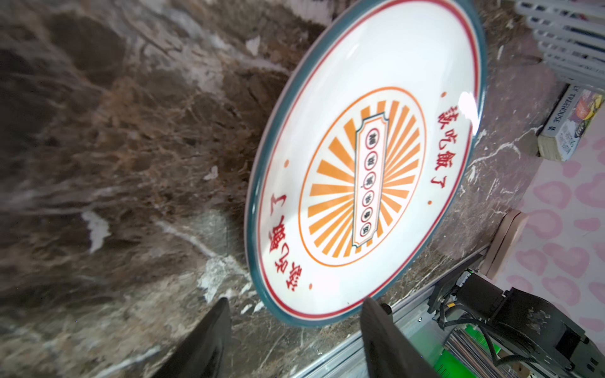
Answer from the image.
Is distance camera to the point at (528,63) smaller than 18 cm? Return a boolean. False
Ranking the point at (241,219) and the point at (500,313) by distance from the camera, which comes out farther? point at (500,313)
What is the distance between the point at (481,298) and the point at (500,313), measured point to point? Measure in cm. 3.2
